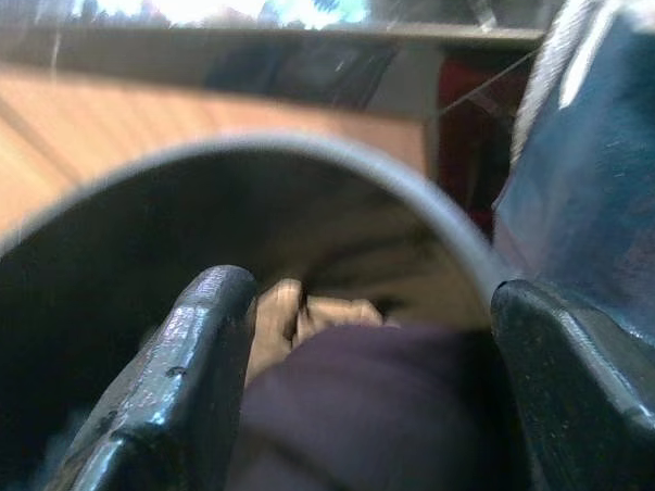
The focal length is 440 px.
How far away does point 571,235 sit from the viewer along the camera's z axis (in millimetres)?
343

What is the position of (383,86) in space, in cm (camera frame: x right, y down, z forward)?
(5.6, -16.0, 44.1)

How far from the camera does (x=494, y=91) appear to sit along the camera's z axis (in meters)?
0.39

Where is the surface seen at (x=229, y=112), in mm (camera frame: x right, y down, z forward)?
(-137, -185, 615)

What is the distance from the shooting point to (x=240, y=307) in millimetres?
85

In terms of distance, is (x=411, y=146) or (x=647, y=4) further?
(x=411, y=146)

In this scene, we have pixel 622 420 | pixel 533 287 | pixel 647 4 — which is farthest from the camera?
pixel 647 4

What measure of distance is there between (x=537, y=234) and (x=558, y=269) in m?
0.04

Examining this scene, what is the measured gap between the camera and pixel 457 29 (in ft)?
1.20

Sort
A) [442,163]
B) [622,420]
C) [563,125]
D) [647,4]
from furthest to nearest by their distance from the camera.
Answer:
[442,163] → [563,125] → [647,4] → [622,420]

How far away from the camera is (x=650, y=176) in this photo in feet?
0.85

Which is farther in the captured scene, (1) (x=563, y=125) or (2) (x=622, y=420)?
(1) (x=563, y=125)

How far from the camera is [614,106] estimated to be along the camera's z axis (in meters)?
0.26

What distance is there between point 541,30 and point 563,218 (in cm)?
14.6

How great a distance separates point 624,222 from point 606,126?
68 mm

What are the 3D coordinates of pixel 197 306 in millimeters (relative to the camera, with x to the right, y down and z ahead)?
(-22, 10, 76)

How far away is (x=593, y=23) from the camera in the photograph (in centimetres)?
24.1

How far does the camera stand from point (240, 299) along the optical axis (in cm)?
8.6

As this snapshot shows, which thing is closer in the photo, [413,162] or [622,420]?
[622,420]

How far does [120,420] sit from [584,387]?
66 mm

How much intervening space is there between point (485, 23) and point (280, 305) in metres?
0.28

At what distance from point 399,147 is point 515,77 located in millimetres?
157

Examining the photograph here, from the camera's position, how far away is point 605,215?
0.30 meters
